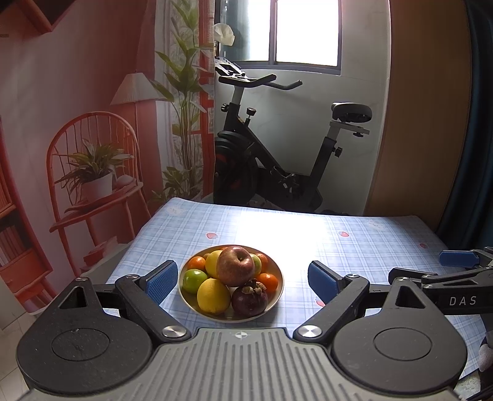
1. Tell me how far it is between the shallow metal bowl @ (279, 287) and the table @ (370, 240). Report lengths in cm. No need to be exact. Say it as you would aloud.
thirty-two centimetres
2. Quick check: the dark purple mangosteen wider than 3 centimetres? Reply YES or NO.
YES
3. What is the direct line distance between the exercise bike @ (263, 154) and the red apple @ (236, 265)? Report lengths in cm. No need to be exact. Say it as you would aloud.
one hundred centimetres
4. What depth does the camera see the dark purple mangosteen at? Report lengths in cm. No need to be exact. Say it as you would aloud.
thirty-three centimetres
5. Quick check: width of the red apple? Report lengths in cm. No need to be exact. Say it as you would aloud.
six centimetres
